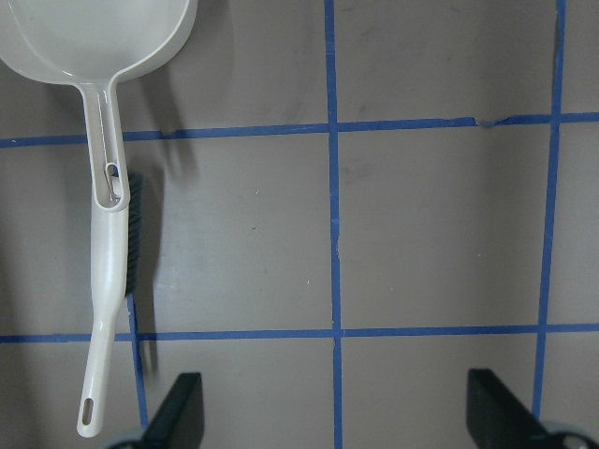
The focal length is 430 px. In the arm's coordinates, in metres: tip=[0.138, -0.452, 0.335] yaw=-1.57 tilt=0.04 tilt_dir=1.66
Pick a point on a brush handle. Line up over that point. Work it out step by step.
Brush handle: at (109, 224)
Going straight down, the gripper lands at: (325, 244)
Error right in the picture: about -0.220 m
Error up in the picture: about 0.032 m
Picture right, in the arm's axes = (cos(yaw), sin(yaw)) = (cos(-1.57), sin(-1.57)) = (0.001, -1.000)
Picture up, in the arm's axes = (-sin(yaw), cos(yaw)) = (1.000, 0.001)
Move = error right * picture right + error up * picture up = -0.220 * (0.001, -1.000) + 0.032 * (1.000, 0.001) = (0.032, 0.220) m
Target = tip + move = (0.138, -0.452) + (0.032, 0.220) = (0.170, -0.232) m
Distance to move = sqrt(0.032^2 + 0.220^2) = 0.222 m
Already lined up (within 0.02 m)? 0.222 >= 0.02, so no
